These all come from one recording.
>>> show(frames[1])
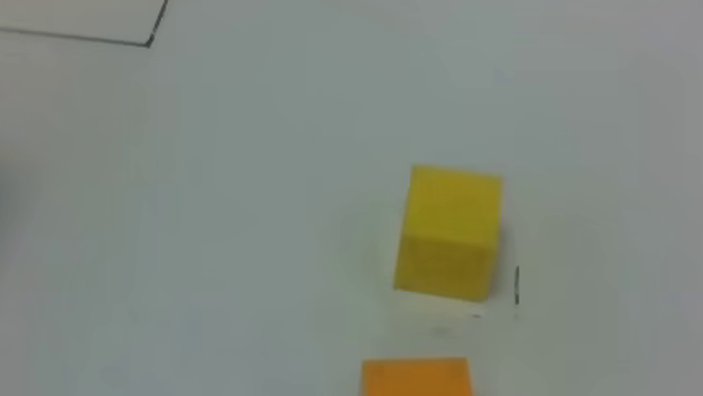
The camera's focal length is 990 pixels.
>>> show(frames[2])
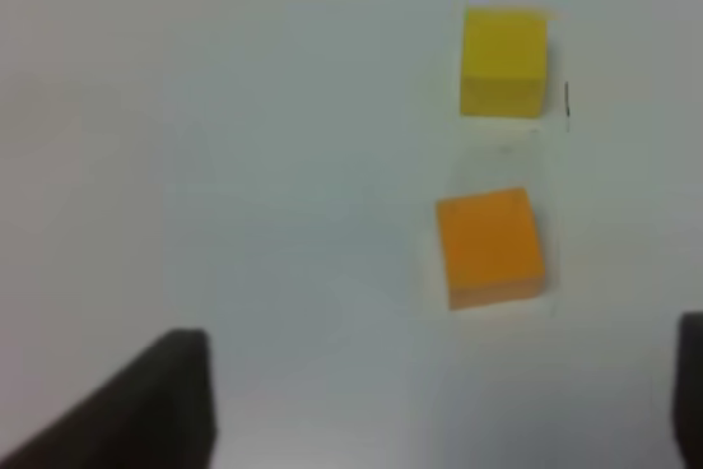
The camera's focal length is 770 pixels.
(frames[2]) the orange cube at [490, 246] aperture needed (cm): 4.1
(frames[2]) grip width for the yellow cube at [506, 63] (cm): 4.0
